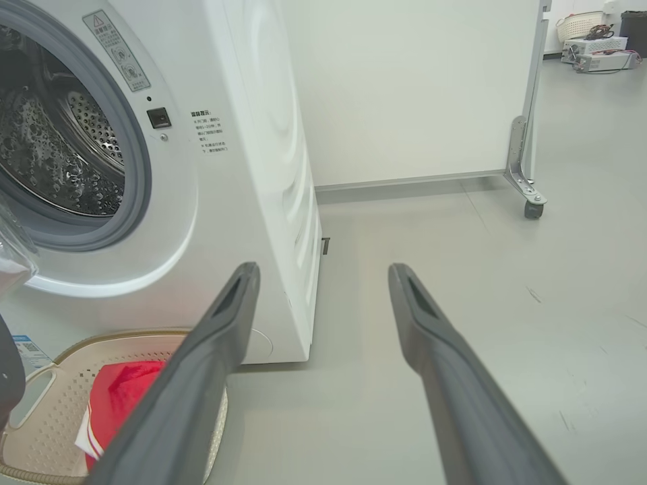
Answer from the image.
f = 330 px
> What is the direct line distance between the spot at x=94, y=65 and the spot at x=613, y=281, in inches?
37.8 in.
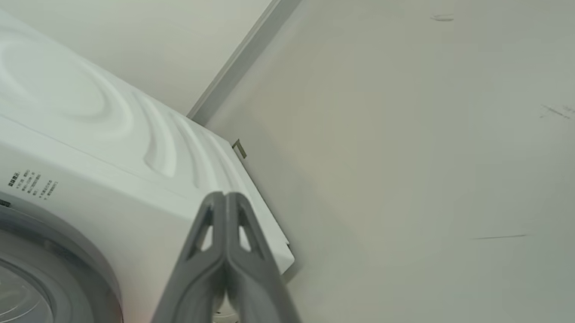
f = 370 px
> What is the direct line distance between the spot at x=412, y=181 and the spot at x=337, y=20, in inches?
19.6 in.
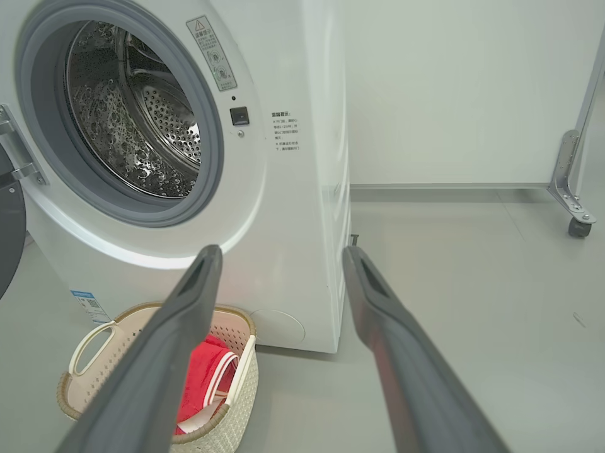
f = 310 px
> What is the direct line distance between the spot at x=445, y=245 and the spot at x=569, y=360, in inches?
15.5 in.
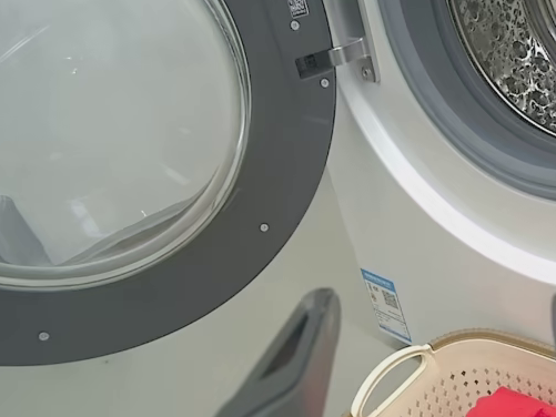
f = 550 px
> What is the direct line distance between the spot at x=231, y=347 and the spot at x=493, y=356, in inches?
20.3 in.
